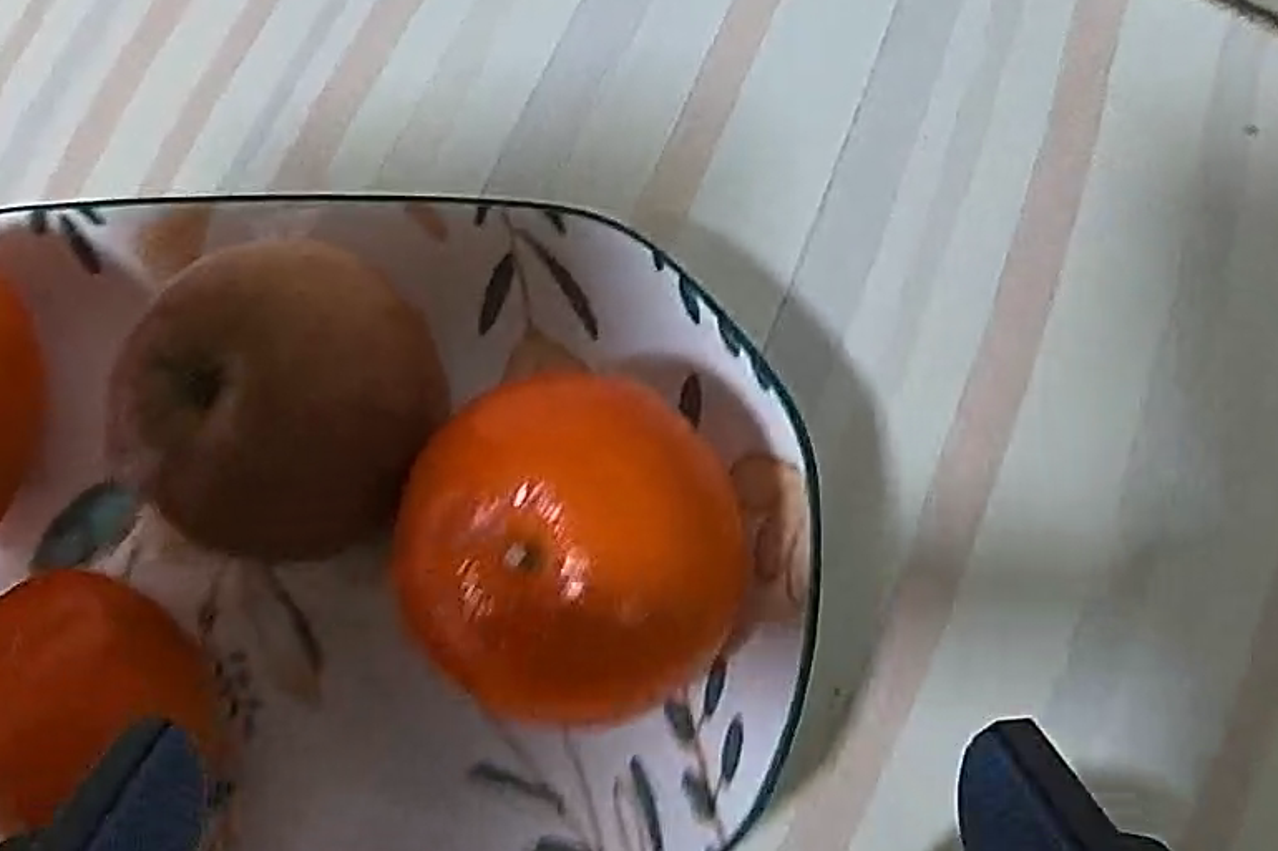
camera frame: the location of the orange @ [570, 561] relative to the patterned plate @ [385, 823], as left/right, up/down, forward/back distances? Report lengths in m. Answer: right by 0.039 m, up by 0.061 m, back by 0.042 m
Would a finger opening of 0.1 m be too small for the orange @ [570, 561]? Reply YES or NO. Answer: NO
